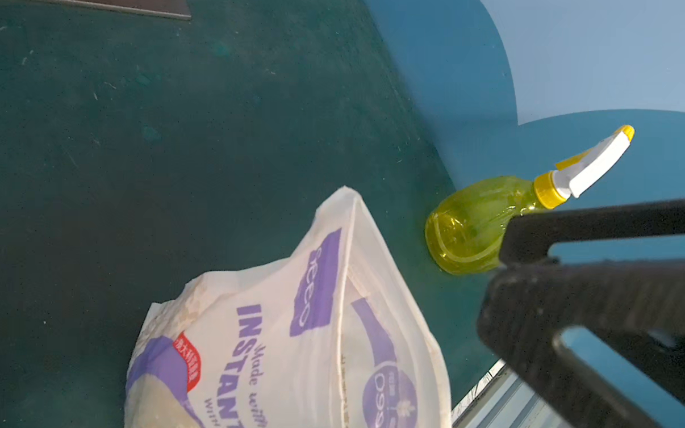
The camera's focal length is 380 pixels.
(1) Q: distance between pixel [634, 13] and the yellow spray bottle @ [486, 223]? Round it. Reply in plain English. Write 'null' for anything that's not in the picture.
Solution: approx 23 cm
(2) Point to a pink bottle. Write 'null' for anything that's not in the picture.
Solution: null
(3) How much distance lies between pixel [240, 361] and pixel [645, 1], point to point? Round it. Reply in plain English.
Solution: Roughly 47 cm in a straight line.
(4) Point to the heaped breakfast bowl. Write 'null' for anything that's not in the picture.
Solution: null
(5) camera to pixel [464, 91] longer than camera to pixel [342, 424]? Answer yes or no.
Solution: yes
